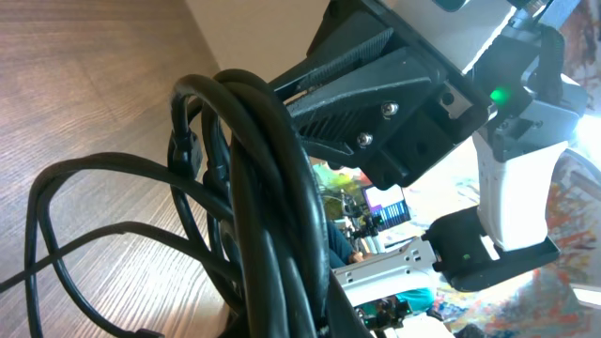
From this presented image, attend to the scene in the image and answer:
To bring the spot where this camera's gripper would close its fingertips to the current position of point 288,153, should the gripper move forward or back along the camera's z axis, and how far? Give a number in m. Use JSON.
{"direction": "back", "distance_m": 0.025}

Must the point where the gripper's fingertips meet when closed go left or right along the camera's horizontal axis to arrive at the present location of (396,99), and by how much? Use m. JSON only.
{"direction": "right", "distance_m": 0.041}

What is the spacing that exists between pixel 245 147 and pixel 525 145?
25.3 centimetres

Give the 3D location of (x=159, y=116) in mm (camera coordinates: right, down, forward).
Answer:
(-240, -90, 512)

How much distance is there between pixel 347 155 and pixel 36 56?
1.268 feet

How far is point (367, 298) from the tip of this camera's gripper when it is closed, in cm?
41.1

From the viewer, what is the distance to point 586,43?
79.69 inches

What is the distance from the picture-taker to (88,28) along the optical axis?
422 millimetres

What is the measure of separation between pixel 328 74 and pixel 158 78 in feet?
1.674

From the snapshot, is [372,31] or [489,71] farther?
[489,71]

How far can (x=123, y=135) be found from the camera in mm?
421

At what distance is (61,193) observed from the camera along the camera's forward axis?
12.25 inches

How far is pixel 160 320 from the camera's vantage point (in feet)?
1.248

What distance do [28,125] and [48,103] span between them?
38 mm

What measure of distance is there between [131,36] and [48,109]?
0.792 ft

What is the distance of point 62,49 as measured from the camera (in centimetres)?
37.0

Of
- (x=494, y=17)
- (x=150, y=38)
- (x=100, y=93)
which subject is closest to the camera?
(x=494, y=17)

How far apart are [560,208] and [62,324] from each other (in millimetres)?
3416

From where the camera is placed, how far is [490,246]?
1.277 feet

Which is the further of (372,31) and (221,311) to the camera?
(221,311)

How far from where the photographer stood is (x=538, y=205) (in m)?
0.321

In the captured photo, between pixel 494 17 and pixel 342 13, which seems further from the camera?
pixel 342 13

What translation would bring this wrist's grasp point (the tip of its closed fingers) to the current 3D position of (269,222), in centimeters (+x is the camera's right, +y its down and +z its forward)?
(-0.6, -2.2, -2.7)

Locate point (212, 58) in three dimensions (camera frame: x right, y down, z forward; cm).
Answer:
(-23.7, -29.8, 81.3)

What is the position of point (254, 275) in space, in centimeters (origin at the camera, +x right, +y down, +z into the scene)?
(-0.9, 2.1, 6.2)

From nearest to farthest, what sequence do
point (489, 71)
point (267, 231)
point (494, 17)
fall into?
point (267, 231)
point (494, 17)
point (489, 71)

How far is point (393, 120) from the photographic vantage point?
0.139 meters
